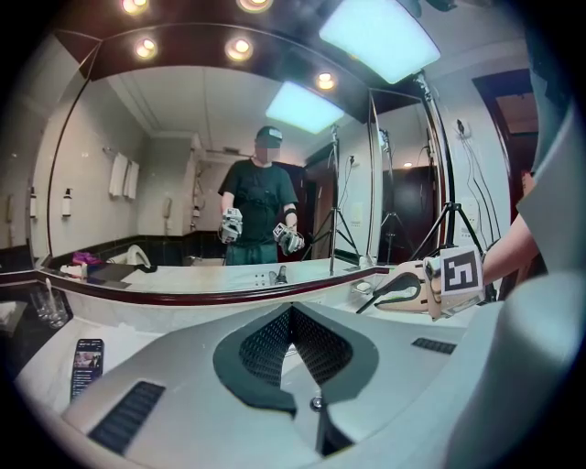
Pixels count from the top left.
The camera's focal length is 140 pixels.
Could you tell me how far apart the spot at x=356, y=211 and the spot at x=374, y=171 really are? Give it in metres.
0.343
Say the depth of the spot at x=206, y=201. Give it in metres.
2.046
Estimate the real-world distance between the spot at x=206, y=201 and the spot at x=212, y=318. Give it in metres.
2.236
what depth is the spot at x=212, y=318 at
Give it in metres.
0.307
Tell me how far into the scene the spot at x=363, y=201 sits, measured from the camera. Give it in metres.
1.014
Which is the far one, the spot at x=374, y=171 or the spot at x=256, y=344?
spot at x=374, y=171
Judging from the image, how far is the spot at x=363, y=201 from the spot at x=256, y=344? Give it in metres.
1.165
